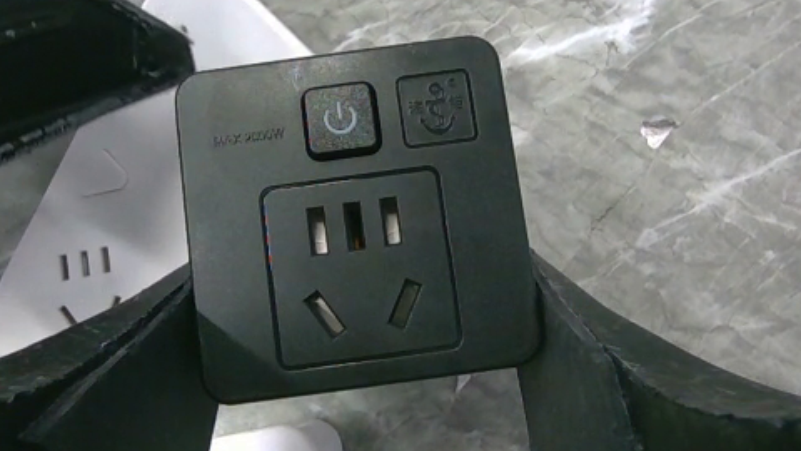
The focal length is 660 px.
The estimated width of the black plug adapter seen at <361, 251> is 2.3 in.
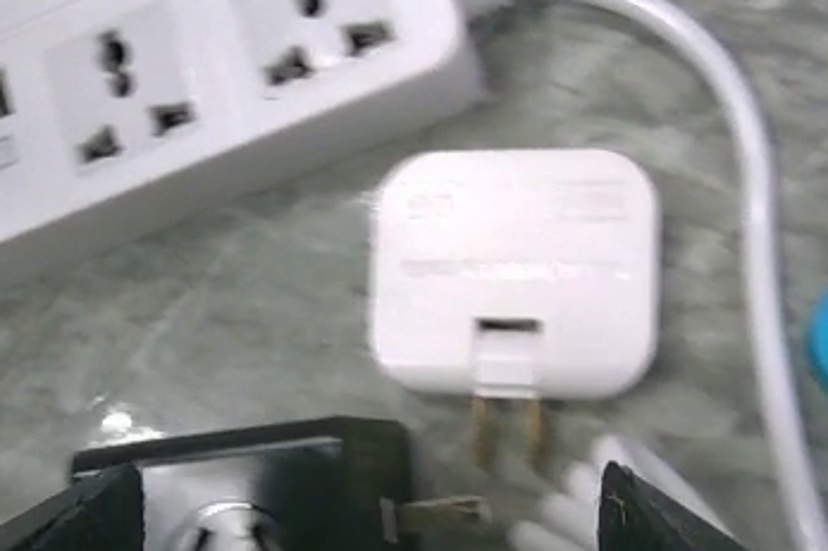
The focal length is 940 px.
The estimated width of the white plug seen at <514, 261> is 2.5 in.
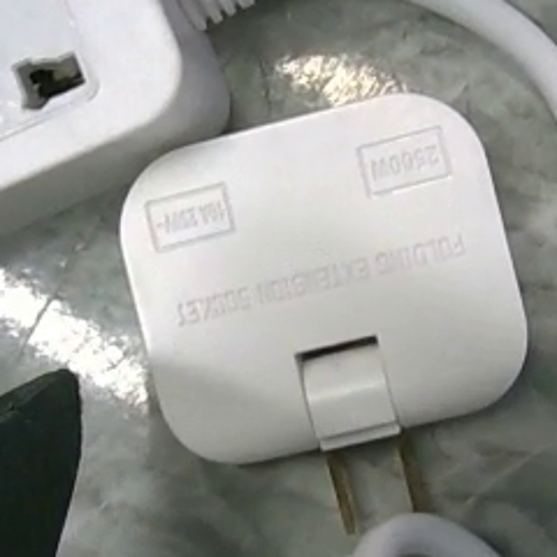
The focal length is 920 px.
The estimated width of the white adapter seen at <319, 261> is 2.6 in.
